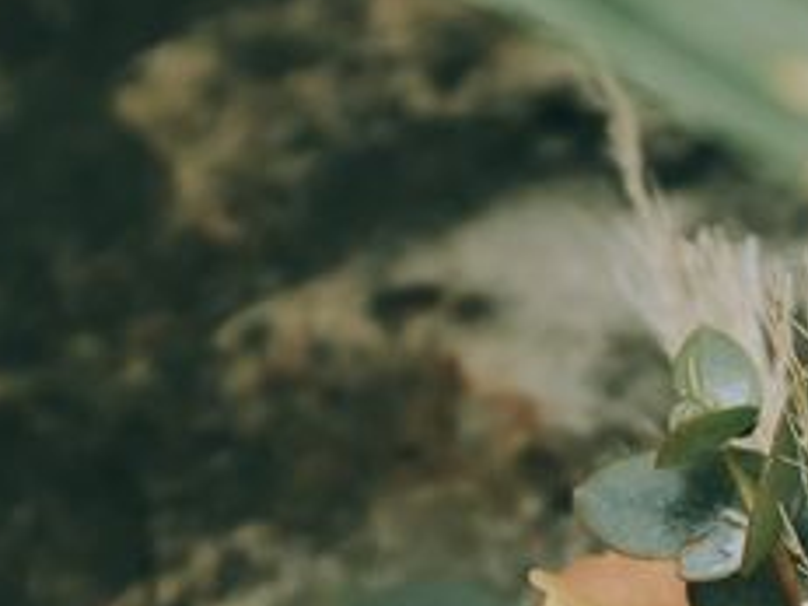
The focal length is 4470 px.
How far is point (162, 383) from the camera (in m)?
0.600
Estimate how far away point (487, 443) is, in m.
0.581
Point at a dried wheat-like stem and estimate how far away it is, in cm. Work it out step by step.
Location: (697, 274)
Endpoints: (606, 89), (781, 408)
Apparent size = √((781 − 606)² + (408 − 89)²) = 364 px
Physical size ≈ 4.3 cm
Distance from the camera = focal length × physical size / apparent size = 4470 × 4.3 / 364 = 52.8 cm
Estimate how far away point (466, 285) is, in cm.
59.8
